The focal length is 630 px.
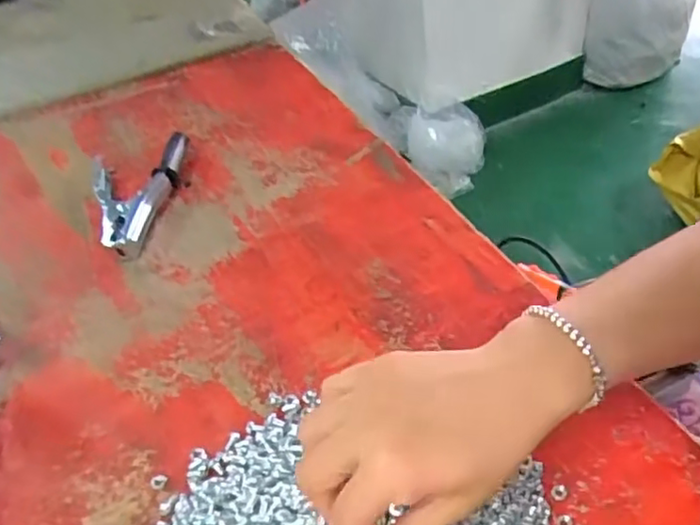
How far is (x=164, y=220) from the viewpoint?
0.56 metres

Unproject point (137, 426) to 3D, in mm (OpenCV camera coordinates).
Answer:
(-128, 102, 413)

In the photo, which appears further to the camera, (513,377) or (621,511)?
(621,511)

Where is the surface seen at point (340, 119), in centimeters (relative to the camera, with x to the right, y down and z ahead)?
(-0.7, -14.4, 64.3)

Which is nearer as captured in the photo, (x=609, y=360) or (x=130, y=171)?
(x=609, y=360)

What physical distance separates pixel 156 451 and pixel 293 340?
0.351 ft

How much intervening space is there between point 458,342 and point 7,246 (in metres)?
0.39

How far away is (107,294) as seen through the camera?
511mm

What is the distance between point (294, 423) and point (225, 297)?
13.4 cm

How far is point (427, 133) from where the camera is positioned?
6.041 ft

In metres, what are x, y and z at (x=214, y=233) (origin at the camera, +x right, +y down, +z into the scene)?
(-0.109, -0.023, 0.544)

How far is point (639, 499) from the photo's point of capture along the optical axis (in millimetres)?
324

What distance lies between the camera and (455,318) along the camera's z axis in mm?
434

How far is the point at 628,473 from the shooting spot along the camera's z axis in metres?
0.34

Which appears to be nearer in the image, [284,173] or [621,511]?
[621,511]

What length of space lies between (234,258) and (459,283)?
179 millimetres

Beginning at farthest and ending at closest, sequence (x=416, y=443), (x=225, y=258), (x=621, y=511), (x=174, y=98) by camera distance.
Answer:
(x=174, y=98) → (x=225, y=258) → (x=621, y=511) → (x=416, y=443)

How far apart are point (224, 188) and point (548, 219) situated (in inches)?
52.06

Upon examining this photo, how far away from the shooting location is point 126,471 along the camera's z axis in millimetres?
390

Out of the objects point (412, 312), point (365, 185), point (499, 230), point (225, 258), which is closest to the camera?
point (412, 312)

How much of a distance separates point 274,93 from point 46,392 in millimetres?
392

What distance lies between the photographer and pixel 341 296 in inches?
18.32

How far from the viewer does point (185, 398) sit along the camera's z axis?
42.3 cm
